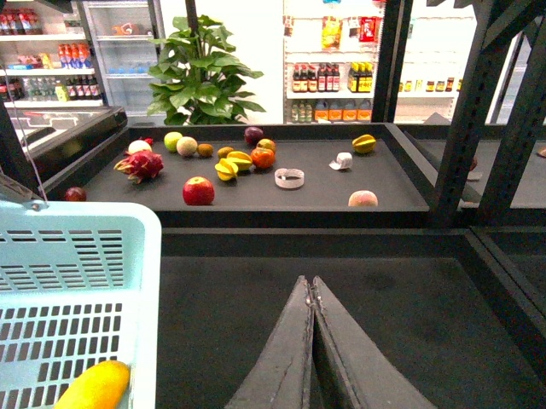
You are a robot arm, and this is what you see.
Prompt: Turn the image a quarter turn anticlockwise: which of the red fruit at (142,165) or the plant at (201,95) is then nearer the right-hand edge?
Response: the red fruit

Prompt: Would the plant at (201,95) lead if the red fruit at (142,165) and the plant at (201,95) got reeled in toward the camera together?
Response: no

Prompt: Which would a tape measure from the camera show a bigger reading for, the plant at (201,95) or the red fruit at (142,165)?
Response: the plant

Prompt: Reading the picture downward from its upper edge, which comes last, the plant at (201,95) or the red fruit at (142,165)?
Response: the red fruit

